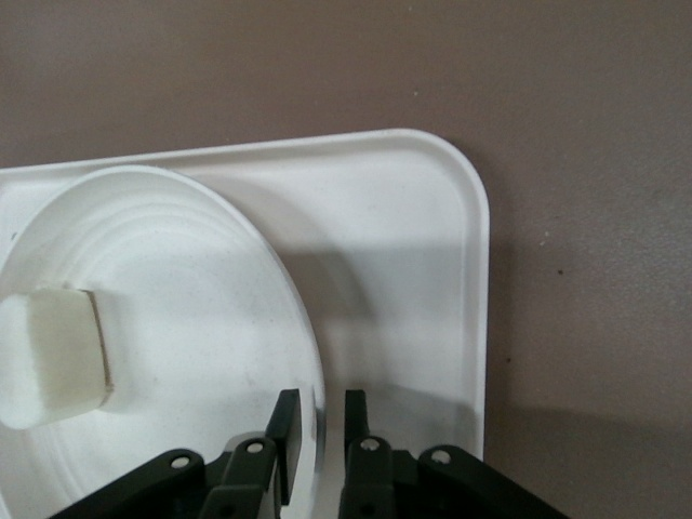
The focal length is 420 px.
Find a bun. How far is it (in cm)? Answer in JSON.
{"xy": [49, 357], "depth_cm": 19.1}
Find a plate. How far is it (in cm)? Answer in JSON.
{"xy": [196, 269], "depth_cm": 19.9}
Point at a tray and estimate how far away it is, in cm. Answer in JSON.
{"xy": [411, 238], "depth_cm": 16.4}
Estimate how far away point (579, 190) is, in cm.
14.7
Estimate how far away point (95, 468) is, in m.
0.220
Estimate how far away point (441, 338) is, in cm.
15.9
